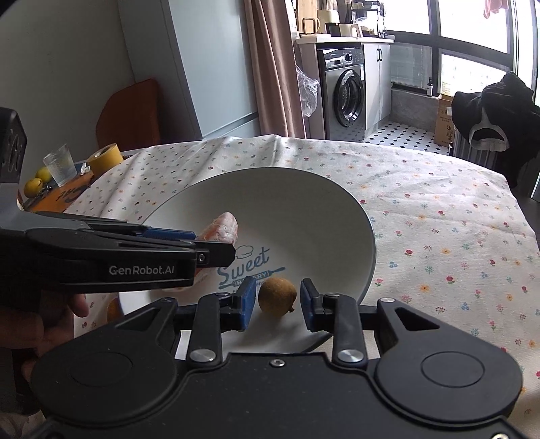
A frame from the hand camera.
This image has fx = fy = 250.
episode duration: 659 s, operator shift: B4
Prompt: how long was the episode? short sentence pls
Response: The episode lasted 659 s.

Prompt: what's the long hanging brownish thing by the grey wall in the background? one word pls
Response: Curtain

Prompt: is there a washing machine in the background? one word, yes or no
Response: Yes

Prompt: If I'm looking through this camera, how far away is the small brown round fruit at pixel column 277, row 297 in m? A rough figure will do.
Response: Estimated at 0.14m.

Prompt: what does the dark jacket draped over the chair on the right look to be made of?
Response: Some kind of fabric

